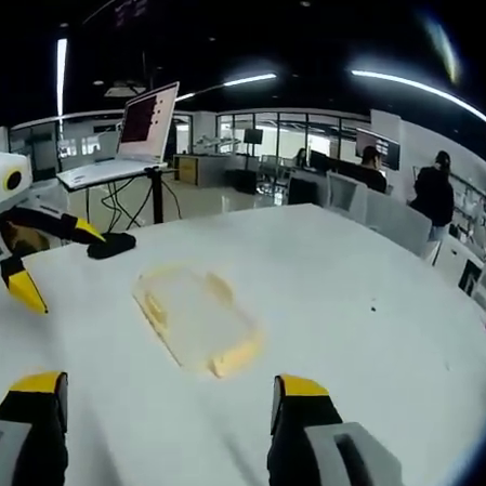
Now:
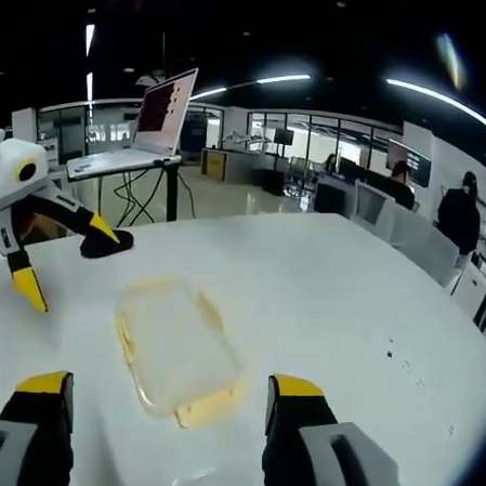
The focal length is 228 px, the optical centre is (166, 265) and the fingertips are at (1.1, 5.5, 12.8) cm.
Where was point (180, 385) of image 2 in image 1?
[208, 345]
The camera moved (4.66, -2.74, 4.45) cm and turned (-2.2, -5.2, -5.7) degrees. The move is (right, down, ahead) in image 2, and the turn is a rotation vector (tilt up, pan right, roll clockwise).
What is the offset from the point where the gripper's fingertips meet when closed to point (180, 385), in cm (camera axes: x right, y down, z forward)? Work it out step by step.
Match in image 1: (208, 345)
Lens distortion: too large to triangulate
Estimated depth: about 19.3 cm
Right of the camera: about 1.3 cm
Down from the camera: about 11.3 cm
Offset = (right, down, depth) - fingertips = (1.3, 11.3, 19.3) - (1.1, 5.5, 12.8) = (0.2, 5.8, 6.5) cm
Between the fingers? no
